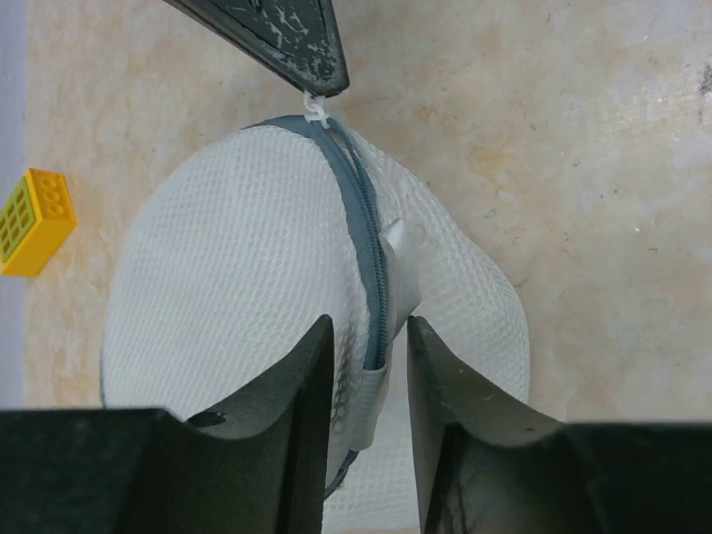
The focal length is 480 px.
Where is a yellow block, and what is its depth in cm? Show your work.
Pixel: (35, 221)
Endpoints: (0, 273), (63, 178)
Size in the image = √((63 - 0)² + (273 - 178)²) = 114 px
True size ≈ 11.5 cm
Distance = focal length · true size / size in the image = 480 · 11.5 / 114 = 48.4 cm
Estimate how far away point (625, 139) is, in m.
0.215
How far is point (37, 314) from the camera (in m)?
0.501
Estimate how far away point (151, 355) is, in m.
0.209
